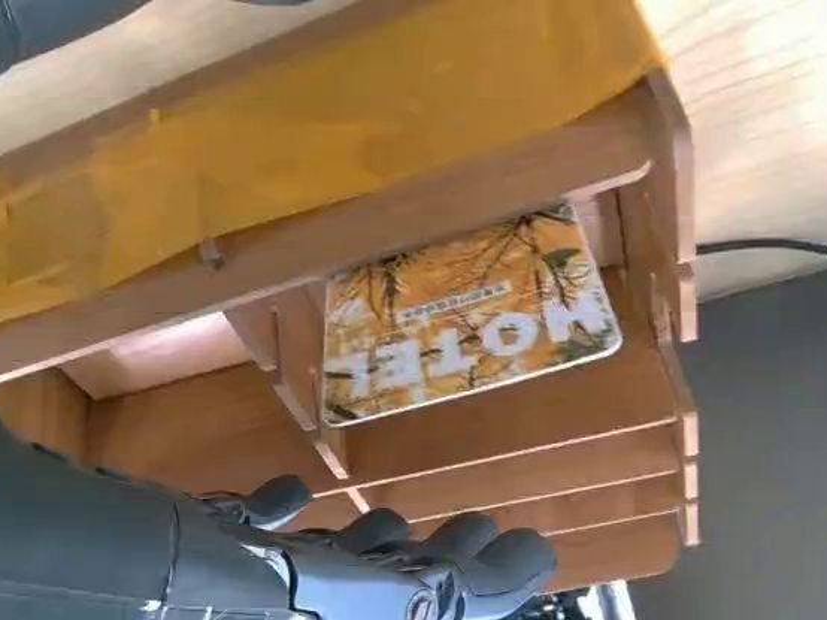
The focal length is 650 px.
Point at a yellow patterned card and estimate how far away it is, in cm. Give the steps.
Location: (476, 312)
Edge pixels: (326, 353), (599, 275)
Size in the image = sqrt((599 - 326)**2 + (353 - 275)**2) = 284 px
Real size ~ 5.4 cm
Depth = focal length * real size / size in the image = 650 * 5.4 / 284 = 12.4 cm
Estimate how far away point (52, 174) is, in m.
0.181
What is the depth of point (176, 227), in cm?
15.8
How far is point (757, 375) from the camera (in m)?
0.314
